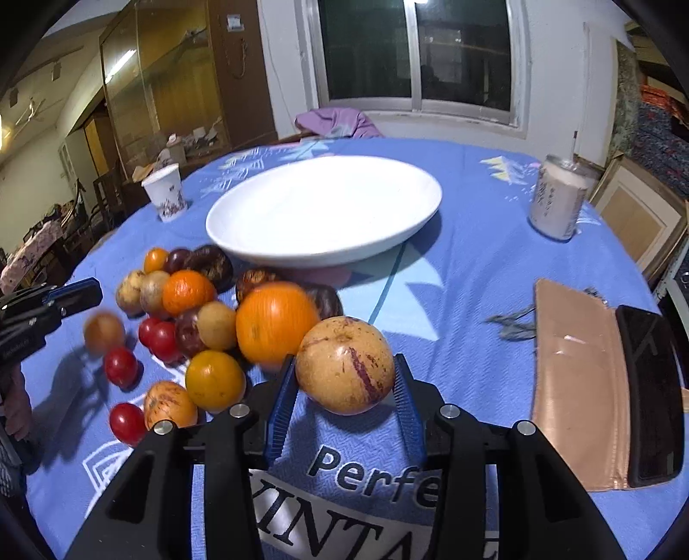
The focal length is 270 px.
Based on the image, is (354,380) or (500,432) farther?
(354,380)

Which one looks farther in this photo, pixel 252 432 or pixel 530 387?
pixel 530 387

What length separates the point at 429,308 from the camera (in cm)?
18.6

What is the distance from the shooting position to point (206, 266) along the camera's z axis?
205 millimetres

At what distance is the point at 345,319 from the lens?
0.11 metres

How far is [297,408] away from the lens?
143 mm

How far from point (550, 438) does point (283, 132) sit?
169.6 centimetres

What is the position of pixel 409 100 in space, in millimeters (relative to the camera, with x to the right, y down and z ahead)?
(340, -1044, 1122)

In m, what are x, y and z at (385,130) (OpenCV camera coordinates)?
(0.208, -0.870, 1.213)

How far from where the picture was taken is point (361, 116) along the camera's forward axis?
0.95 m

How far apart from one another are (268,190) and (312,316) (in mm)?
266

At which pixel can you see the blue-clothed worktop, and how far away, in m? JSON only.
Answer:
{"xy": [465, 301], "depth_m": 0.185}

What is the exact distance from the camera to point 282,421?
0.08 m

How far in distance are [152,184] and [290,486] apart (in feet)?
1.45

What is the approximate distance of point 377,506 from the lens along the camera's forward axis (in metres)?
0.10

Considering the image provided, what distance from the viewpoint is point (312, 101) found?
3.983ft

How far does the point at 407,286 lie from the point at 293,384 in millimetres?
130

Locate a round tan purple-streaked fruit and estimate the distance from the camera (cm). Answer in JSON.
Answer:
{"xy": [344, 364], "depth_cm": 9.8}

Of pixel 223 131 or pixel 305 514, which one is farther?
pixel 223 131
